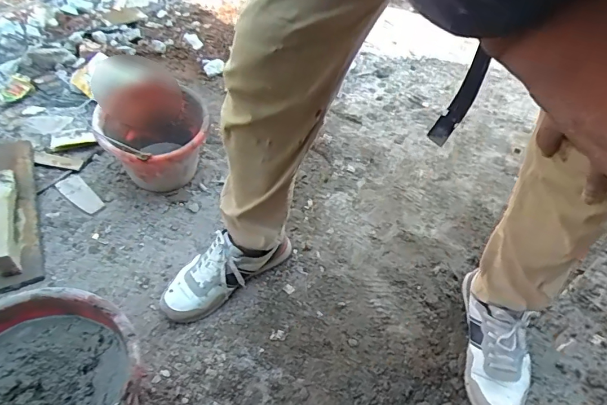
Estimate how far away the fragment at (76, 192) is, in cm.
103.9
